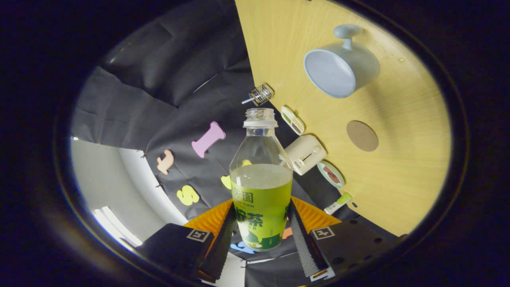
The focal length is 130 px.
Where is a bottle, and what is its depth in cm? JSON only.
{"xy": [261, 166], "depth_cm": 10.3}
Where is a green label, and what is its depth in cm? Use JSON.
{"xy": [261, 204], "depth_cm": 9.9}
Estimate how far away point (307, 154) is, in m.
0.513
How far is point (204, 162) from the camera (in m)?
0.888
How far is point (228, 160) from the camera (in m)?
0.852
